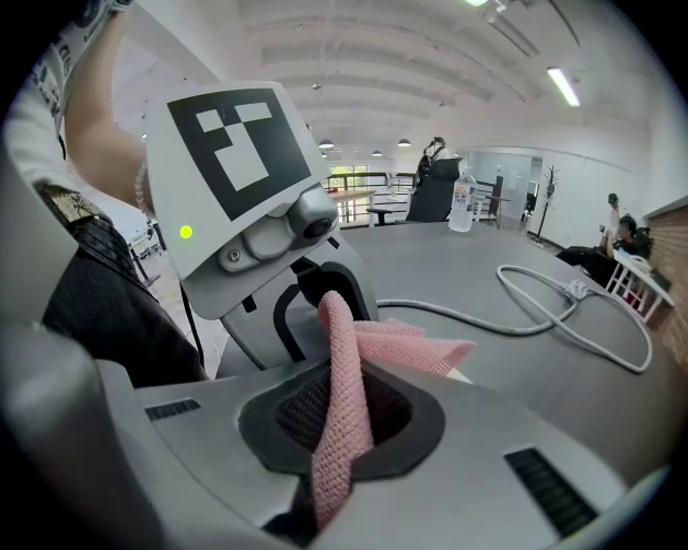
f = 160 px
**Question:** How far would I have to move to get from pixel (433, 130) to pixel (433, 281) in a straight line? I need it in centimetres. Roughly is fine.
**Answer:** 616 cm

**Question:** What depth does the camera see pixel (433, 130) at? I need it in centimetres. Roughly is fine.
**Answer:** 366 cm

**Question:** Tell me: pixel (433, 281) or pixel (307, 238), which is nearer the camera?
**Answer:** pixel (307, 238)

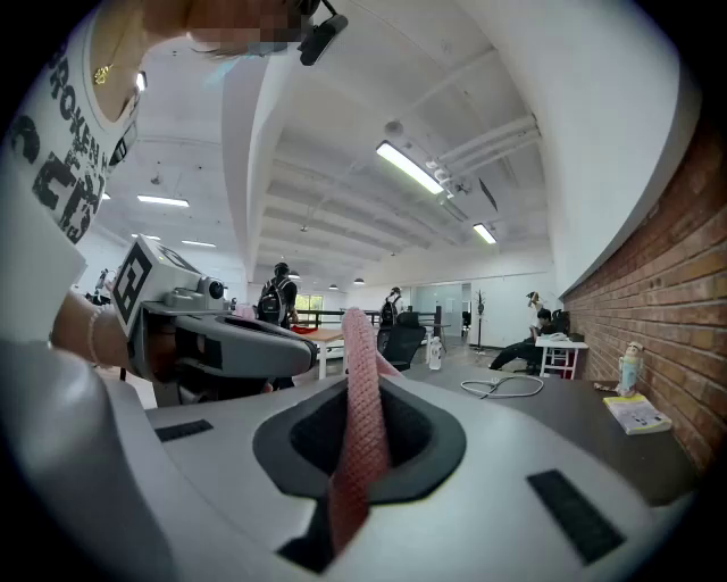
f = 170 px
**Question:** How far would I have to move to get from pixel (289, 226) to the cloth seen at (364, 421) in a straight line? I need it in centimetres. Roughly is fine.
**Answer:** 537 cm

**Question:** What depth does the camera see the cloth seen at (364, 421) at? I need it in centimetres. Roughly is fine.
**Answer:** 7 cm

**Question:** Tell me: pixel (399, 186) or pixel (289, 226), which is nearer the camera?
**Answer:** pixel (399, 186)

